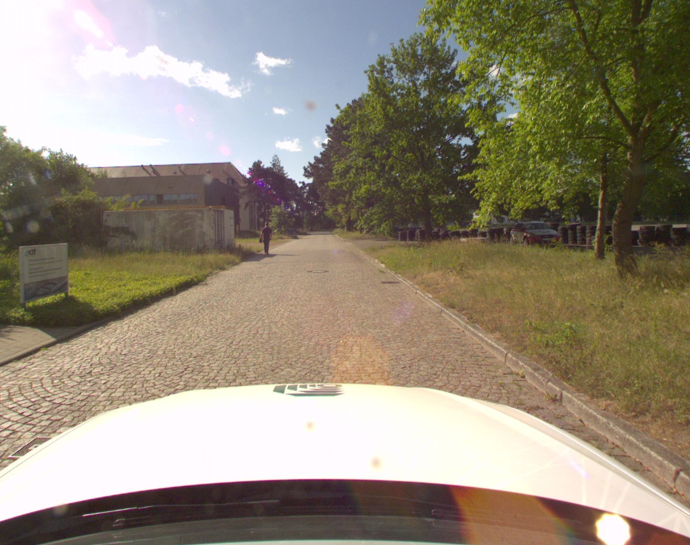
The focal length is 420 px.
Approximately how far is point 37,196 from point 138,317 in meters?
18.3

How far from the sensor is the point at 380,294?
31.9 feet

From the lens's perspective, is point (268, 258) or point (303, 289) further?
point (268, 258)

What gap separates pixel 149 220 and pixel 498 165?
18.0 metres

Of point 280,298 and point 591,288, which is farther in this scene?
point 280,298

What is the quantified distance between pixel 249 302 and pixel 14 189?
18.7m

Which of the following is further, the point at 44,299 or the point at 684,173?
the point at 684,173

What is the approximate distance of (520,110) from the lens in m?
8.30

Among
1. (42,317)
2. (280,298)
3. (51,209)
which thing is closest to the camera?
(42,317)

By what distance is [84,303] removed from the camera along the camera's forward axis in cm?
752

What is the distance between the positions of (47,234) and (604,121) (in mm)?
22785

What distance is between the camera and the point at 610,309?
6.14m

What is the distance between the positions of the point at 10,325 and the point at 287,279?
7.21 m

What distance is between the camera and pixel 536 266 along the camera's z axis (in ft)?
32.0

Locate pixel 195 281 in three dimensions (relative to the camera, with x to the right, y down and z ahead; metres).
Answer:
(-4.54, 0.26, 12.38)

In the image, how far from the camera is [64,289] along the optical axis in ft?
26.4

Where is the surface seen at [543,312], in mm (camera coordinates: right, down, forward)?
(2669, 501, 6186)

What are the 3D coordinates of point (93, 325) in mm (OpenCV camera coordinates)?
(-4246, 877, 6818)

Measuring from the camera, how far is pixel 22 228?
65.6ft

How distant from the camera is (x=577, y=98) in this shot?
241 inches

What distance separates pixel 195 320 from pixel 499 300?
4.99 meters

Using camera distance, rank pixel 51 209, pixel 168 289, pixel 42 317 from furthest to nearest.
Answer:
pixel 51 209, pixel 168 289, pixel 42 317

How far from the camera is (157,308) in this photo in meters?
8.19
